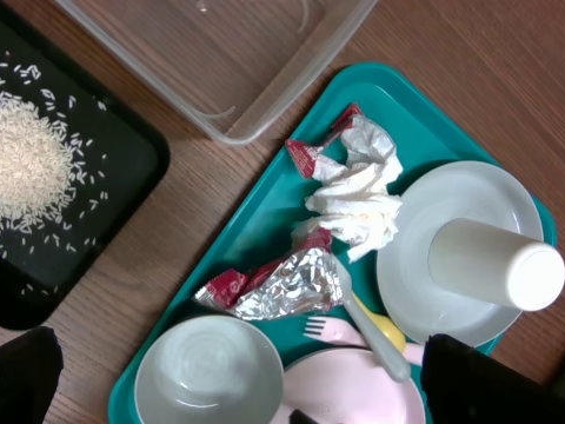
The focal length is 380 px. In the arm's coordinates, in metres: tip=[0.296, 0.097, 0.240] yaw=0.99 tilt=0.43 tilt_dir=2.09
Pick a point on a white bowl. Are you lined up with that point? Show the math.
White bowl: pixel (211, 366)
Where the gripper would land: (184, 229)
Error right in the picture ≈ 0.023 m
Error up in the picture ≈ -0.126 m
Picture right, in the arm's axes = (cos(yaw), sin(yaw)) = (cos(0.99), sin(0.99)) = (0.549, 0.836)
Picture up, in the arm's axes = (-sin(yaw), cos(yaw)) = (-0.836, 0.549)
Move = error right × picture right + error up × picture up = 0.023 × (0.549, 0.836) + (-0.126) × (-0.836, 0.549) = (0.118, -0.050) m
Target = tip + move = (0.296, 0.097) + (0.118, -0.050) = (0.414, 0.047) m
Length of the move = √(0.118² + (-0.050)²) = 0.128 m
Lined up (within 0.02 m)? 0.128 ≥ 0.02, so no
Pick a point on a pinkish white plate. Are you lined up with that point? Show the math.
Pinkish white plate: pixel (339, 388)
Where the gripper would land: (184, 229)
Error right in the picture ≈ 0.149 m
Error up in the picture ≈ -0.158 m
Picture right, in the arm's axes = (cos(yaw), sin(yaw)) = (cos(0.99), sin(0.99)) = (0.549, 0.836)
Picture up, in the arm's axes = (-sin(yaw), cos(yaw)) = (-0.836, 0.549)
Move = error right × picture right + error up × picture up = 0.149 × (0.549, 0.836) + (-0.158) × (-0.836, 0.549) = (0.214, 0.038) m
Target = tip + move = (0.296, 0.097) + (0.214, 0.038) = (0.510, 0.135) m
Length of the move = √(0.214² + 0.038²) = 0.217 m
Lined up (within 0.02 m)? 0.217 ≥ 0.02, so no
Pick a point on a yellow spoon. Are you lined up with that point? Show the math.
Yellow spoon: pixel (384, 323)
Where the gripper would land: (184, 229)
Error right in the picture ≈ 0.185 m
Error up in the picture ≈ -0.089 m
Picture right, in the arm's axes = (cos(yaw), sin(yaw)) = (cos(0.99), sin(0.99)) = (0.549, 0.836)
Picture up, in the arm's axes = (-sin(yaw), cos(yaw)) = (-0.836, 0.549)
Move = error right × picture right + error up × picture up = 0.185 × (0.549, 0.836) + (-0.089) × (-0.836, 0.549) = (0.176, 0.106) m
Target = tip + move = (0.296, 0.097) + (0.176, 0.106) = (0.472, 0.203) m
Length of the move = √(0.176² + 0.106²) = 0.205 m
Lined up (within 0.02 m)? 0.205 ≥ 0.02, so no
